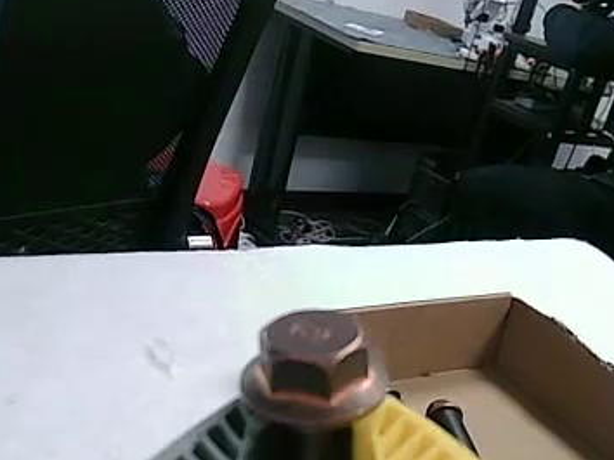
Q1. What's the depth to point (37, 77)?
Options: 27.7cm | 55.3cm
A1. 55.3cm

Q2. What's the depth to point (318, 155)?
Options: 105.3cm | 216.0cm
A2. 216.0cm

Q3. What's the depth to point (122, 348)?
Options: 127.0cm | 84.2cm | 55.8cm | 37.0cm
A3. 37.0cm

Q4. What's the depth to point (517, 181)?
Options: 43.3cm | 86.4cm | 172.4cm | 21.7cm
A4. 172.4cm

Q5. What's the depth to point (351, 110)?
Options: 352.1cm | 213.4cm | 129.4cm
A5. 213.4cm

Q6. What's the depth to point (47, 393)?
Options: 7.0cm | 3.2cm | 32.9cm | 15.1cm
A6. 32.9cm

